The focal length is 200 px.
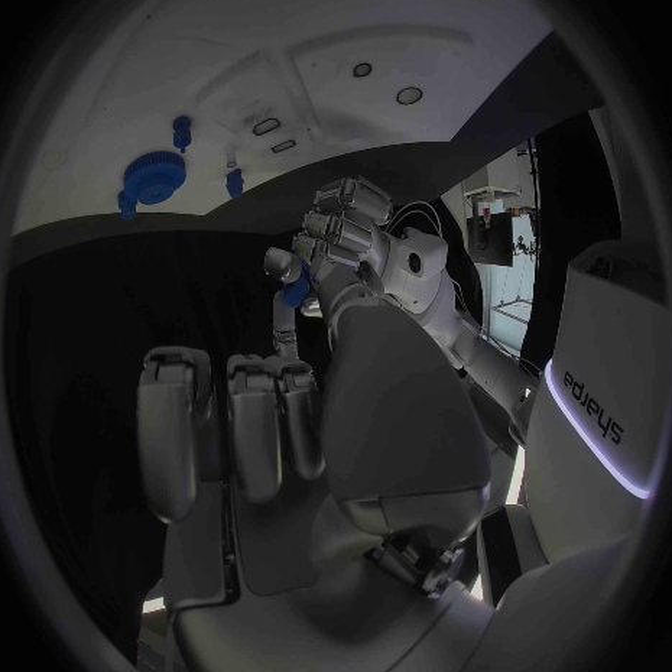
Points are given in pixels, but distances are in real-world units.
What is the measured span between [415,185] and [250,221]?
419mm

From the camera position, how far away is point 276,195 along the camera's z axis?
326 mm

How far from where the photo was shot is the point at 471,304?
1590mm

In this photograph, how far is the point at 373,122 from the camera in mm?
156

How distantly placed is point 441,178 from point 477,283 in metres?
1.664

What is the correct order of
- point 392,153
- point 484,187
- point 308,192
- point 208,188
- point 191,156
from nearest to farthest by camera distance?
point 191,156
point 208,188
point 392,153
point 308,192
point 484,187

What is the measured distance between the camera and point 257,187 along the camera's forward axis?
0.259 metres

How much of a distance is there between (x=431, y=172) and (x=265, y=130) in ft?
1.137

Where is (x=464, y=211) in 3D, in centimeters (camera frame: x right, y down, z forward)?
(115.6, -88.6, 140.3)

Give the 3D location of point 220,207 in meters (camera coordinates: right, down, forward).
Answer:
(-0.201, -0.182, 0.278)

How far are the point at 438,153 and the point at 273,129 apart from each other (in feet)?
0.866

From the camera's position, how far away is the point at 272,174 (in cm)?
23.2

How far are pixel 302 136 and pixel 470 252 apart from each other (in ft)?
6.574

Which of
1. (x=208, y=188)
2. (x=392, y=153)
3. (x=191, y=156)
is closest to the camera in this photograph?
(x=191, y=156)

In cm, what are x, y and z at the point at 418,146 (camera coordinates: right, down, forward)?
(12.2, -22.1, 22.1)

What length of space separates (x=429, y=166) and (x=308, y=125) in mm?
271

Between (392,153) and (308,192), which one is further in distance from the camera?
(308,192)

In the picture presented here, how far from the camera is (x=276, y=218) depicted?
0.487 metres

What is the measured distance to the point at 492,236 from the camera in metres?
1.349

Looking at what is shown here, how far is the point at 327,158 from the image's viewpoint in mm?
229

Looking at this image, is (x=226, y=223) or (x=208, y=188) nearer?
(x=208, y=188)

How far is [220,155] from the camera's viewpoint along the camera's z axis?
0.145 meters
